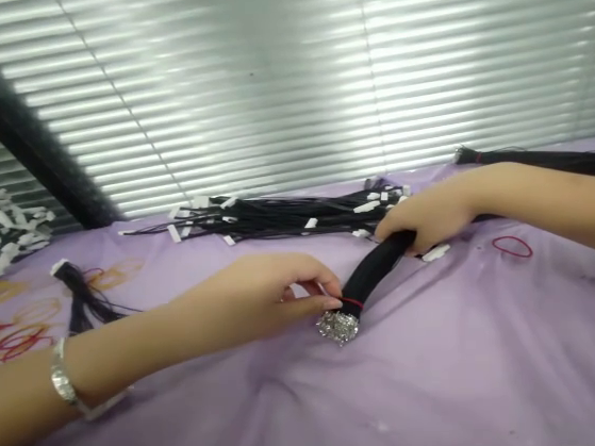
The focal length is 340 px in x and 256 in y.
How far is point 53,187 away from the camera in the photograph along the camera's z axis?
0.616 metres

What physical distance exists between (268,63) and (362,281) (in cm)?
47.3

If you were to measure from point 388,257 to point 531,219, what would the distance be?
11.5 centimetres

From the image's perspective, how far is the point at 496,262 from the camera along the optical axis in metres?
0.268

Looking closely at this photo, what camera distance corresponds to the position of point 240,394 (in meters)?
0.205

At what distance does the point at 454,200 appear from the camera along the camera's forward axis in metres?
0.242

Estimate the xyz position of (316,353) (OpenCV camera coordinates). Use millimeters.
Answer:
(13, 123, 224)

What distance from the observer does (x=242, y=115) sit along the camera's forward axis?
0.589 m

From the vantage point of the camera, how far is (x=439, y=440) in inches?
5.57

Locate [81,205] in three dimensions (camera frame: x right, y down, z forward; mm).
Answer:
(-361, -34, 643)

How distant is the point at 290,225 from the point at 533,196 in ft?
0.971

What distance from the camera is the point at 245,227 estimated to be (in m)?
0.494

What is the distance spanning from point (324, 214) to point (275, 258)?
24.0 cm

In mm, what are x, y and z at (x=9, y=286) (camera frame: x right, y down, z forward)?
(-360, 112, 470)

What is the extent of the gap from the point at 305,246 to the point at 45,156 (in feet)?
1.565

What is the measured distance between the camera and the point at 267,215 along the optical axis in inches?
19.23

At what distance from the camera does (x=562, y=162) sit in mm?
466
